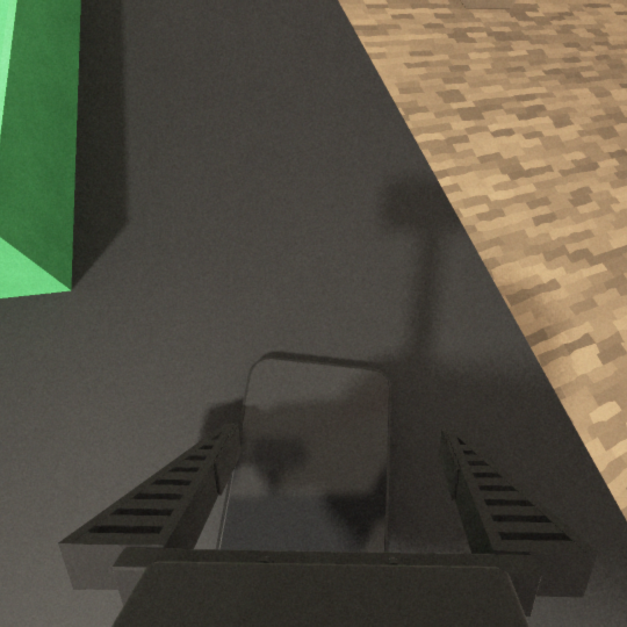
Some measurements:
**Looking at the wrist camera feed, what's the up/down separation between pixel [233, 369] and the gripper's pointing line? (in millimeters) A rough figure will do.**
18 millimeters up

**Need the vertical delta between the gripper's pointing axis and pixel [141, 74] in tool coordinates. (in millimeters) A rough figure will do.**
182 millimeters up

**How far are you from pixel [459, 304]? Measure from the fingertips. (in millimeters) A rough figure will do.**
approx. 117 millimeters

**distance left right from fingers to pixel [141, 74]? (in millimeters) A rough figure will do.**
140 millimeters left

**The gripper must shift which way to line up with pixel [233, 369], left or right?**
left

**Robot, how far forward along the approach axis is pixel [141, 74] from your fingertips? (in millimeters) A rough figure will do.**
approx. 147 millimeters

